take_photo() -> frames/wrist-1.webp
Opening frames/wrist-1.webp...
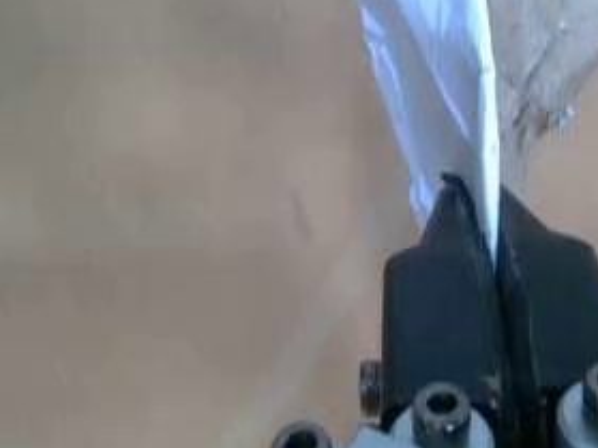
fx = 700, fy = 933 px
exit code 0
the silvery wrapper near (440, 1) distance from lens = 13.7cm
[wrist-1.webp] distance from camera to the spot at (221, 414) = 28.2cm
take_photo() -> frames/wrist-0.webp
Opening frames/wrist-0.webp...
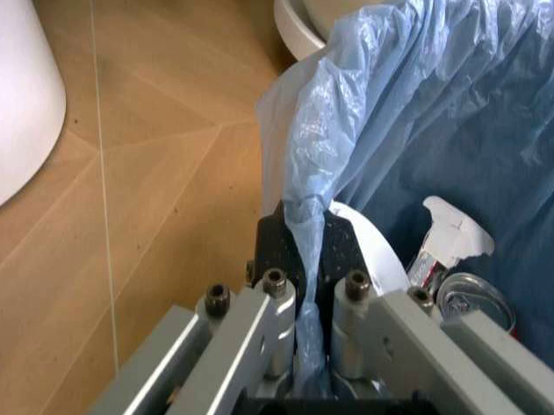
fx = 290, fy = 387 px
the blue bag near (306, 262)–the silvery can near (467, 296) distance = 18.3cm
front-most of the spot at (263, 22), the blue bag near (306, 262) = The blue bag near (306, 262)
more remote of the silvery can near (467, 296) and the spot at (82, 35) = The spot at (82, 35)
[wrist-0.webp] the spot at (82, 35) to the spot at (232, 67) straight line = 29.8cm
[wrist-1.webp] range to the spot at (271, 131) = 34.3cm
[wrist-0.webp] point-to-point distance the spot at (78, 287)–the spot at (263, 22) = 56.6cm
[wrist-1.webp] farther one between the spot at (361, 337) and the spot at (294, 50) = The spot at (294, 50)
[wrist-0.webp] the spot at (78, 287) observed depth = 37.1cm
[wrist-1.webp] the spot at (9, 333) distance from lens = 28.5cm
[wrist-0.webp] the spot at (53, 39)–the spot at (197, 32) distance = 27.2cm
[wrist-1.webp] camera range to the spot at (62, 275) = 29.8cm
